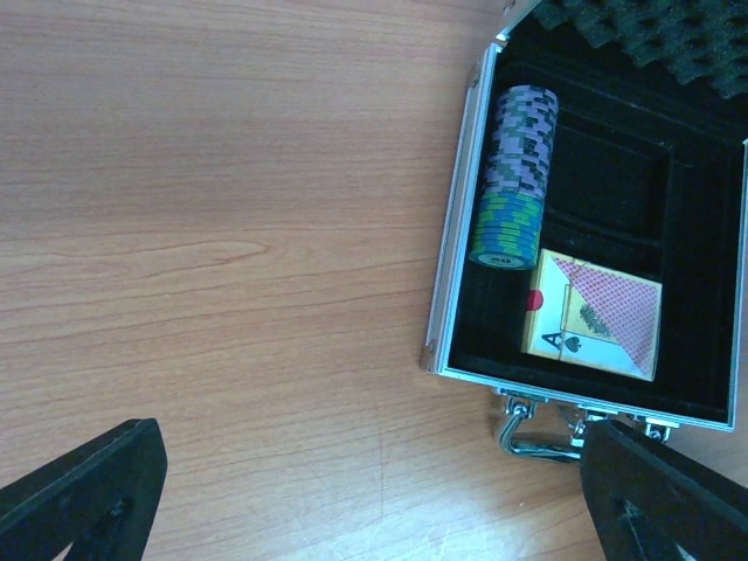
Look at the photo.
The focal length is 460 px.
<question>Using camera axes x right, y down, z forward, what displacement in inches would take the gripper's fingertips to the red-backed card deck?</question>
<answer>5.4, -0.6, 7.2</answer>
